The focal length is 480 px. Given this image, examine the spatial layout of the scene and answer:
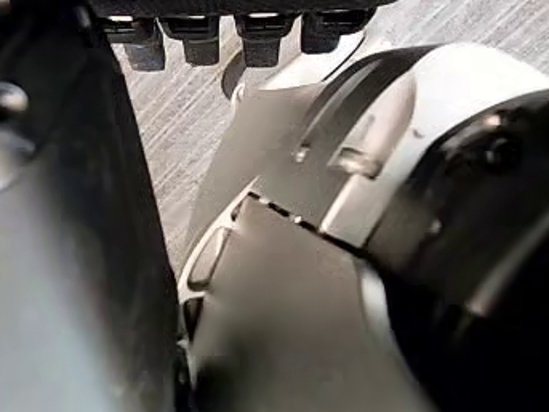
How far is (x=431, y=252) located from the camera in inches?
2.64

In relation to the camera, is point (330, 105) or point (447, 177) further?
point (330, 105)

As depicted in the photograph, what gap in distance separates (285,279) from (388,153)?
0.049m

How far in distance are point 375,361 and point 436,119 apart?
0.074m

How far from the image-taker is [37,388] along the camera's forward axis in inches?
2.17

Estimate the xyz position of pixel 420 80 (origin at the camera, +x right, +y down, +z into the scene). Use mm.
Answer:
(36, -31, 123)

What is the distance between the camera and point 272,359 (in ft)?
0.256

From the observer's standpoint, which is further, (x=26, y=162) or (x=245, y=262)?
(x=245, y=262)

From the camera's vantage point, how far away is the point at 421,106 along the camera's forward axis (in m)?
0.125

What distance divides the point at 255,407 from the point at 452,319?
3.1 centimetres

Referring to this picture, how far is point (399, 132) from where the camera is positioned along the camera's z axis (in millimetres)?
125

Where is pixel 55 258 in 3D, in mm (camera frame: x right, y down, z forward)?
(-23, 6, 49)

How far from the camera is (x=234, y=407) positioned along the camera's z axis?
7.8 centimetres

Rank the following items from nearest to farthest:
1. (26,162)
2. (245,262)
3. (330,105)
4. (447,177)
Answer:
(26,162), (447,177), (245,262), (330,105)

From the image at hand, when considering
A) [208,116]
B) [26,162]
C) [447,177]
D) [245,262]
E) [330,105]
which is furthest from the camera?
[208,116]

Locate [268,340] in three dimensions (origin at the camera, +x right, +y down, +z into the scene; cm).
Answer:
(-0.1, 2.2, 8.3)

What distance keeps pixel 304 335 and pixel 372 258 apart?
3.4cm

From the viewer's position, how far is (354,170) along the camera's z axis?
4.99 inches

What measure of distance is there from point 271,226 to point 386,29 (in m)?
0.510

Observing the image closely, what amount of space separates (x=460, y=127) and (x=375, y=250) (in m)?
0.035

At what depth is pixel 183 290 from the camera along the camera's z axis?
0.436 feet

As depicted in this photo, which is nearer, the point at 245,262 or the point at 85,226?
the point at 85,226

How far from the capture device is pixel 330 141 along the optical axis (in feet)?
0.468
